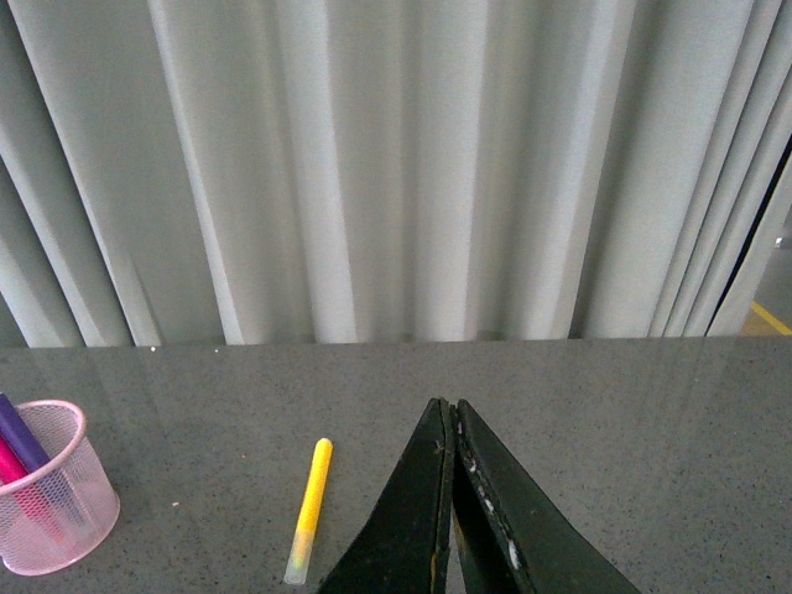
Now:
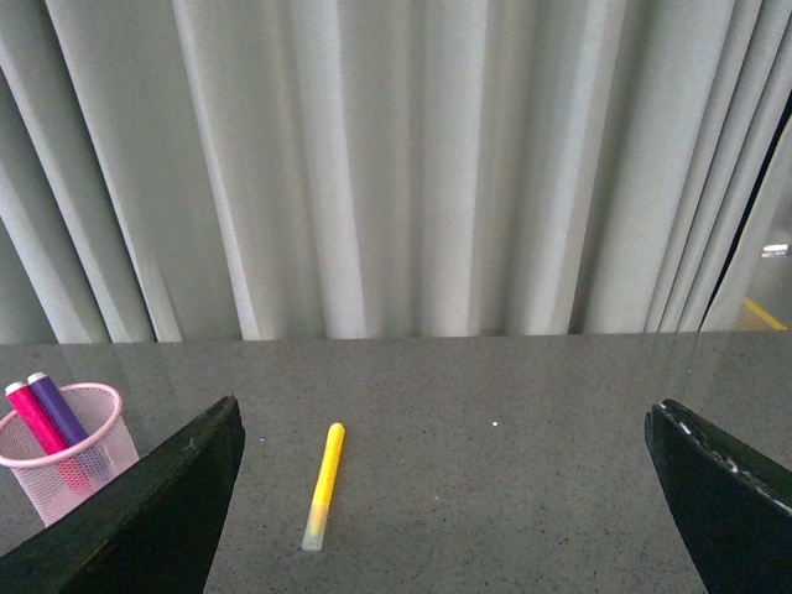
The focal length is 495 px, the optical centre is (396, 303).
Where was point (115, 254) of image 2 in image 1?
[87, 253]
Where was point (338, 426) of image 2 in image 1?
[325, 441]
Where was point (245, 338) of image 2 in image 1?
[228, 342]
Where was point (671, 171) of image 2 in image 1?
[682, 169]
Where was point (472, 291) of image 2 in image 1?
[468, 294]
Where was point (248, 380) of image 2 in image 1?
[230, 389]
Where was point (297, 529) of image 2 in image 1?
[279, 559]
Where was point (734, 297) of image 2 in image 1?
[742, 301]
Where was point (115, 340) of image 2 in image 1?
[89, 344]
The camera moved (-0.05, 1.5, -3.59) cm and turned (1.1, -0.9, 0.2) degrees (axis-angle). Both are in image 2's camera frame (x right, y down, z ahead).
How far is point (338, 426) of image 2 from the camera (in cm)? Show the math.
In image 1: (325, 441)
Lens distortion: small
Corrected for the turn = (325, 441) rotated by (-1.1, 0.9, -0.2) degrees = (333, 451)
Disparity in y = 451 − 426 = 25 px
Pixels from centre = 451 − 303 = 148 px
Depth = (focal length × move down − pixels from centre × move ahead) / disparity = (495 × 1.5 − 148 × (-3.59)) / 25 = (742.5 − (-531.32)) / 25 = 1273.82 / 25 = 51.0 cm
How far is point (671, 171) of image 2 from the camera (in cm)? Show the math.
In image 1: (682, 169)
Lens distortion: small
Corrected for the turn = (682, 169) rotated by (-1.1, 0.9, -0.2) degrees = (691, 177)
Disparity in x = 691 − 671 = 20 px
Pixels from centre = 691 − 396 = 295 px
Depth = (focal length × move right − pixels from centre × move ahead) / disparity = (495 × (-0.05) − 295 × (-3.59)) / 20 = (-24.75 − (-1059.05)) / 20 = 1034.3 / 20 = 51.7 cm
